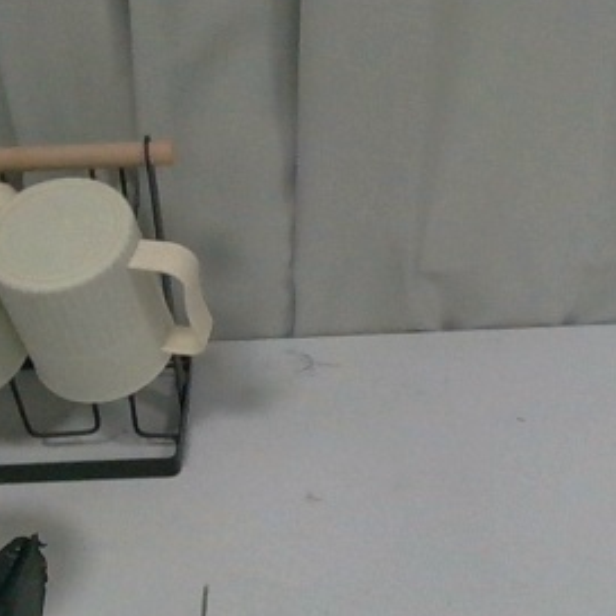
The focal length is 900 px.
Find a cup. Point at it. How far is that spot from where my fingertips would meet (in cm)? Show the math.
Where the fingertips would meet: at (371, 542), depth ≈ 10.0 cm
Cup: at (71, 267), depth ≈ 41.8 cm
Forward = object depth − fingertip depth = 41.8 − 10.0 = 31.8 cm
Right of the fingertips ≈ -11.5 cm
Down from the fingertips ≈ -5.6 cm
Straight-line distance = √(forward² + right² + down²) = √(31.8² + (-11.5)² + (-5.6)²) = 34.3 cm
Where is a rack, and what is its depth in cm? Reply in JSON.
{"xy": [62, 447], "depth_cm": 53.3}
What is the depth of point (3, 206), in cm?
44.0
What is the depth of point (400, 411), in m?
0.564
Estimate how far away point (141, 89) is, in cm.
50.7
